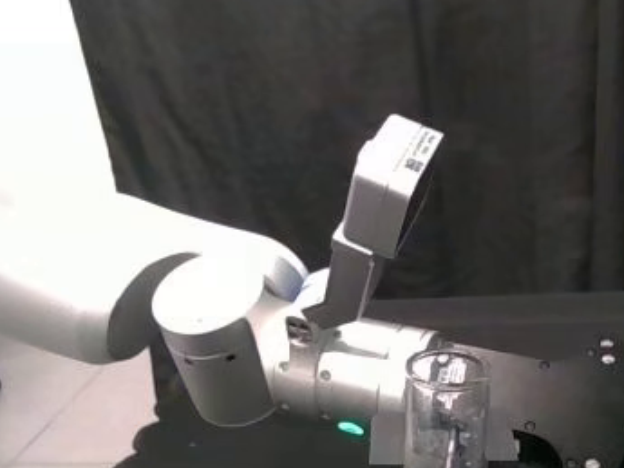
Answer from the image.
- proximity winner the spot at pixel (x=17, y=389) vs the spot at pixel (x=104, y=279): the spot at pixel (x=104, y=279)
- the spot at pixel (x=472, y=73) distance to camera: 44.2 inches
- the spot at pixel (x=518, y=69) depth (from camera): 42.5 inches
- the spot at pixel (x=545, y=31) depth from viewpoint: 39.8 inches
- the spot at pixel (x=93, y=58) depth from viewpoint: 54.5 inches
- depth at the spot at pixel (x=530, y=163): 42.6 inches
